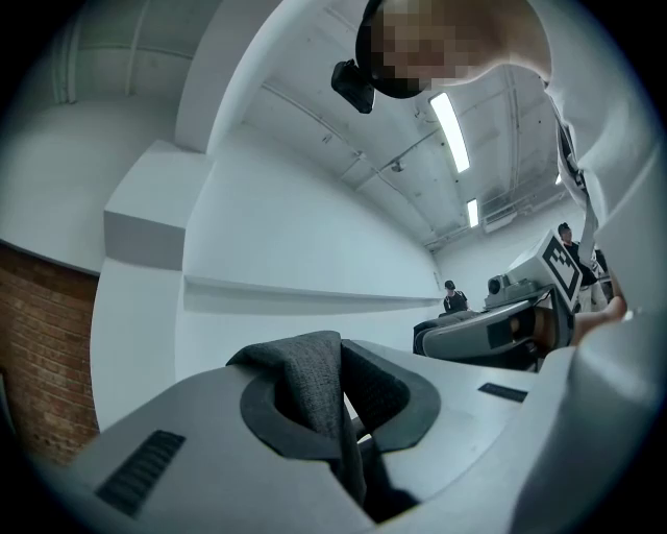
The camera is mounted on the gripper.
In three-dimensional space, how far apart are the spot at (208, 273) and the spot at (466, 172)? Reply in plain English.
Looks like 382 cm.
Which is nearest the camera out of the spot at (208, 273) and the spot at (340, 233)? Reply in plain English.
the spot at (208, 273)
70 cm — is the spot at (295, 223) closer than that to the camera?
No
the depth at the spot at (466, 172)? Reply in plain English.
Looks like 212 cm.
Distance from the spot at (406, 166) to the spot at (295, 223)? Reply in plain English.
It comes to 210 cm.
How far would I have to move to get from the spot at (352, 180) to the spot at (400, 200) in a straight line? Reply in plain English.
About 101 cm apart.
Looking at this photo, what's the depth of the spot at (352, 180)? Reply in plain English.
I'd say 218 cm.
